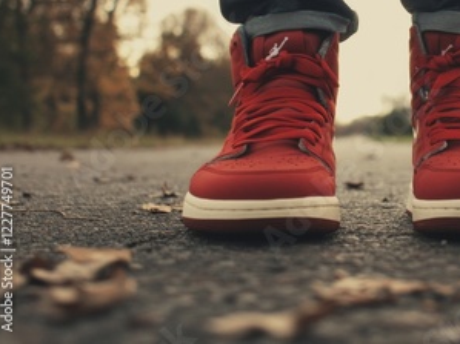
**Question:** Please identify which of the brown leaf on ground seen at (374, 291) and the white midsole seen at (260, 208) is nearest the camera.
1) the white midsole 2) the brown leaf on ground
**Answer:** 2

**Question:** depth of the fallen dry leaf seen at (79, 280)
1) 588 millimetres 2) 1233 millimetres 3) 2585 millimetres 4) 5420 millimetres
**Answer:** 1

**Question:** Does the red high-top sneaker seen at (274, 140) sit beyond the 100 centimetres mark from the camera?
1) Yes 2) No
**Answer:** 2

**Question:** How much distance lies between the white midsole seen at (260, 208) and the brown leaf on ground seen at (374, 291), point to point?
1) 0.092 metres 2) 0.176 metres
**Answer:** 2

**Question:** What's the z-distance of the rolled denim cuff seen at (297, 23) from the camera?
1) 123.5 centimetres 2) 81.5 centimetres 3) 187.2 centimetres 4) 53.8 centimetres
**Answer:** 2

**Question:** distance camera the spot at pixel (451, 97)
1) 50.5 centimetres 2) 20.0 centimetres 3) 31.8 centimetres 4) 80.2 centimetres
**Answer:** 4

